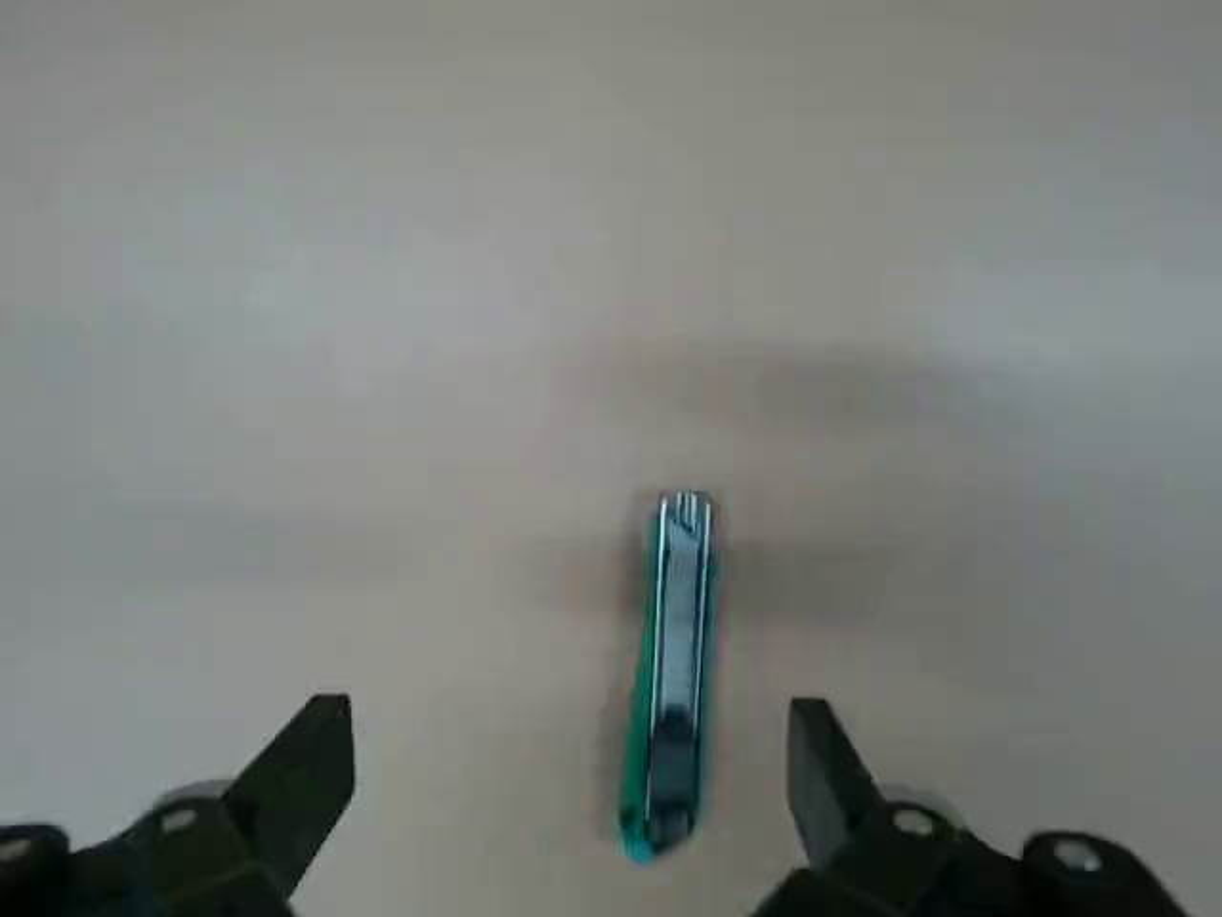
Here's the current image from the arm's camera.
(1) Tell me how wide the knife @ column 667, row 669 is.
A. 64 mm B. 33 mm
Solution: B. 33 mm
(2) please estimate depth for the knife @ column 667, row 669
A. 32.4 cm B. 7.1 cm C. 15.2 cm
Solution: A. 32.4 cm
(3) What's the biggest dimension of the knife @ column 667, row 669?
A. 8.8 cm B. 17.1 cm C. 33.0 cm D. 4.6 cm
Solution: B. 17.1 cm
